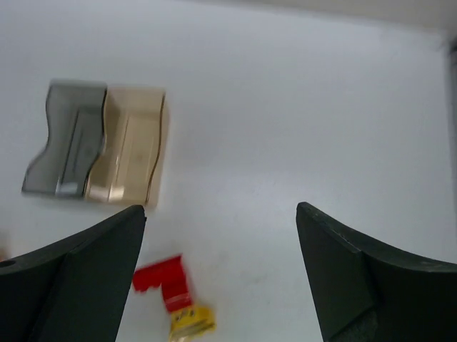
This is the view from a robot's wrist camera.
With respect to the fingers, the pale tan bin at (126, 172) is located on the left.
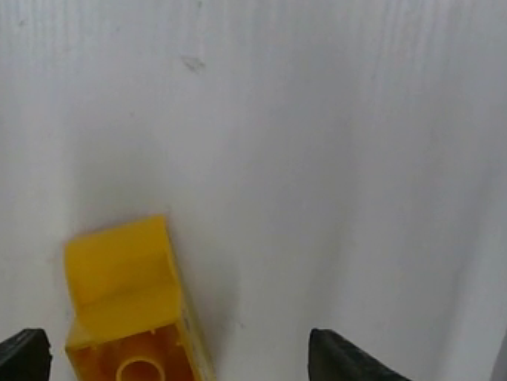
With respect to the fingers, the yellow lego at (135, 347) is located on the left.
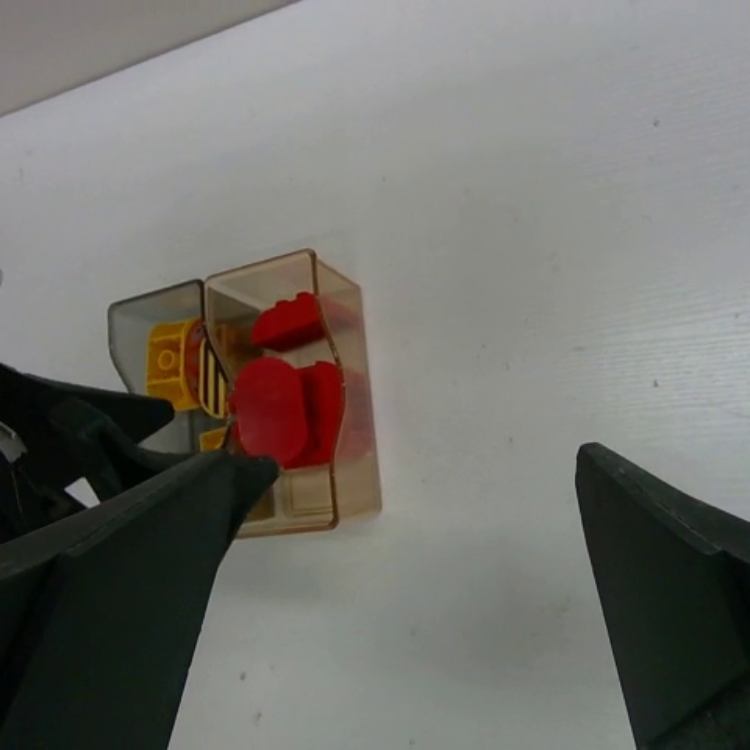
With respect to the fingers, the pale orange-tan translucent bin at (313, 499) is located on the left.
